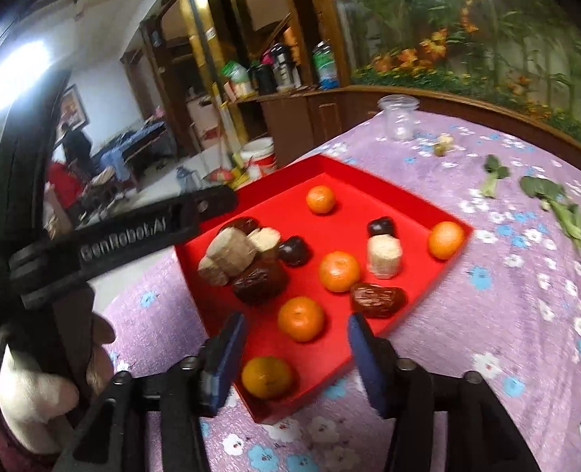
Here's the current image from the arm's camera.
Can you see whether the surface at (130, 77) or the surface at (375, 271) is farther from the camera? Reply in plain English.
The surface at (130, 77) is further away.
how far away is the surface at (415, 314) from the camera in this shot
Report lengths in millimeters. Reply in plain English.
Its depth is about 168 mm.
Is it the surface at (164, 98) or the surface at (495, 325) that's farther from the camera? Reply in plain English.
It's the surface at (164, 98).
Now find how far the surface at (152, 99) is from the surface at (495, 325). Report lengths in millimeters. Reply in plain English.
Approximately 4953 mm.
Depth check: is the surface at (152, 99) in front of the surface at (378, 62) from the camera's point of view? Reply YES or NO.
NO
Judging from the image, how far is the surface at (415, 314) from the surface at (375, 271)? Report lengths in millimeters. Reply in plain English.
My estimate is 51 mm.
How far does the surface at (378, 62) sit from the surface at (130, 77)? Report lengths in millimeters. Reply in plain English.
roughly 4512 mm
